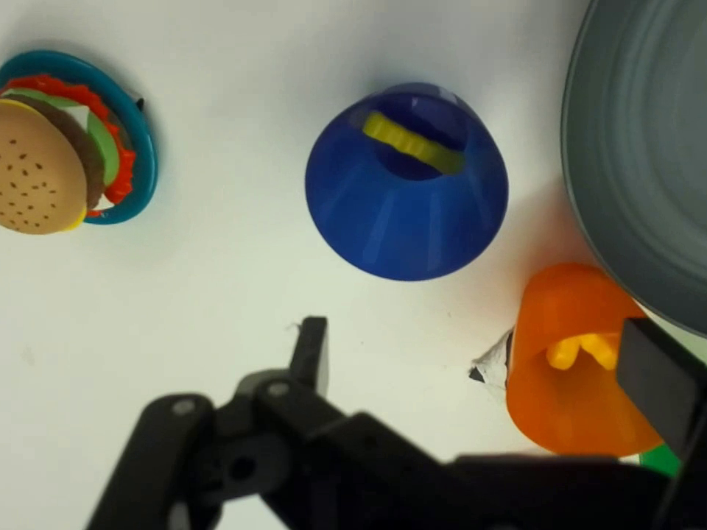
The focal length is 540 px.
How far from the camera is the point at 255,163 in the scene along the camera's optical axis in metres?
0.299

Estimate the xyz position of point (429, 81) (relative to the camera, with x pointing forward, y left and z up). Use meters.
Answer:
(0.261, -0.037, 0.089)

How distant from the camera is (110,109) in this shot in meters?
0.281

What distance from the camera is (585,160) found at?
24.4 centimetres

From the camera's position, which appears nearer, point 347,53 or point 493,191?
point 493,191

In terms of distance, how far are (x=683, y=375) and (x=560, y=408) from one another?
0.152 meters

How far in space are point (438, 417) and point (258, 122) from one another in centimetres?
23.1

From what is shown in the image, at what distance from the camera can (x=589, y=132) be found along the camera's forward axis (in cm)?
24.1

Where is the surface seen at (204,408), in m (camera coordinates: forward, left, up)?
(0.109, 0.030, -0.029)

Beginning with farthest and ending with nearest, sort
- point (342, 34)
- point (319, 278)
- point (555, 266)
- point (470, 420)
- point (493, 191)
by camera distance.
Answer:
point (470, 420) > point (319, 278) > point (555, 266) > point (342, 34) > point (493, 191)

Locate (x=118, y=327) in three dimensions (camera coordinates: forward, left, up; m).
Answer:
(0.382, 0.164, -0.044)

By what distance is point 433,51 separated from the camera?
0.254 m

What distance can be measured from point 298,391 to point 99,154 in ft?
0.698

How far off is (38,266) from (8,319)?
0.064 metres

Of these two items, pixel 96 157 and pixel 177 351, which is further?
pixel 177 351

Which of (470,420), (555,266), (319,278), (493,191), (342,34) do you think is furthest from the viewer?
(470,420)

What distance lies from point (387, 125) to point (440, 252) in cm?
6.6

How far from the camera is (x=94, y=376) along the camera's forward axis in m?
0.415

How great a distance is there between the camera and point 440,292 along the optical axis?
0.320m

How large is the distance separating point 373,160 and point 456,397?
0.180 metres

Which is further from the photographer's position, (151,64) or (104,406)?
(104,406)

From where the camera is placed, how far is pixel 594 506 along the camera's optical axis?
0.277 ft

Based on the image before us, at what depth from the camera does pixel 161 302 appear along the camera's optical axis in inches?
14.29
